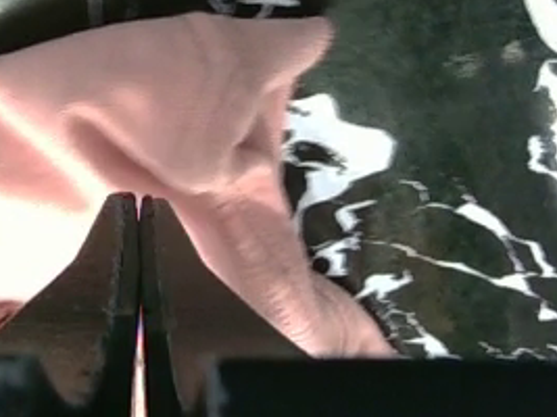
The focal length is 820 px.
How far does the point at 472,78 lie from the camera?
174 millimetres

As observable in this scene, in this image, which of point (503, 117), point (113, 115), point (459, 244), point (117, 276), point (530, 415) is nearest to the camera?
point (530, 415)

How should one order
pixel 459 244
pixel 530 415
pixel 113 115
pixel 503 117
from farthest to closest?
pixel 459 244 → pixel 503 117 → pixel 113 115 → pixel 530 415

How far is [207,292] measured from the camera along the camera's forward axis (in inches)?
3.98

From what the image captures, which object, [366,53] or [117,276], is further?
[366,53]

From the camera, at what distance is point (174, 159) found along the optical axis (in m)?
0.160

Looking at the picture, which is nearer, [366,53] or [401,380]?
[401,380]

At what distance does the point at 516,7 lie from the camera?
0.159 meters

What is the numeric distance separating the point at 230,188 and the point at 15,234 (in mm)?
55

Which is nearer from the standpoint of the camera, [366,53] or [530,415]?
[530,415]

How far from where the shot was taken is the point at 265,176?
0.578 ft

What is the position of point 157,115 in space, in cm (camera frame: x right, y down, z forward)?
(-2.4, -1.8, 15.7)

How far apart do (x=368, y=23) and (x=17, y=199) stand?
0.083 m

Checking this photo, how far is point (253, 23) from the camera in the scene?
16.0 cm

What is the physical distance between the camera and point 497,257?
0.227 metres

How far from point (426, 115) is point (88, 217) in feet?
0.251

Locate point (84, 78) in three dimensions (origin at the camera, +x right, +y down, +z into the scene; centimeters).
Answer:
(-3.8, -2.6, 15.7)

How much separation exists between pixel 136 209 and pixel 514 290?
0.440ft

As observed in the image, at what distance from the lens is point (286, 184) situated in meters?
0.204

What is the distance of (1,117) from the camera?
164 millimetres

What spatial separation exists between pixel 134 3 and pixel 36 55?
0.024 meters

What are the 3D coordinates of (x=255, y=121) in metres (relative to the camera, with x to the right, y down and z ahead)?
(-0.005, -0.018, 0.167)

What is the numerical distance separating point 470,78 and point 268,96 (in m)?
0.042
